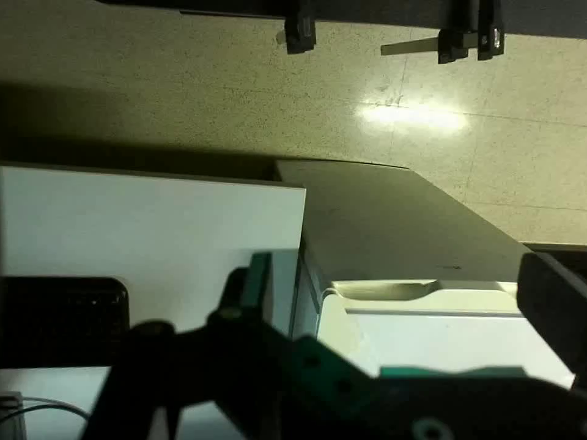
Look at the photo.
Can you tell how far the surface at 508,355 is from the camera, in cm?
77.0 centimetres.

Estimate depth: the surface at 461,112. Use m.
1.500 metres.

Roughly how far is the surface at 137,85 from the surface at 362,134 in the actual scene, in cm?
71.8 centimetres.

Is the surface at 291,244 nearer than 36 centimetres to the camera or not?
No.

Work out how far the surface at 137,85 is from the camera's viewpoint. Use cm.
136.5 centimetres.

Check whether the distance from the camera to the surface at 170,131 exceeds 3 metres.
No.

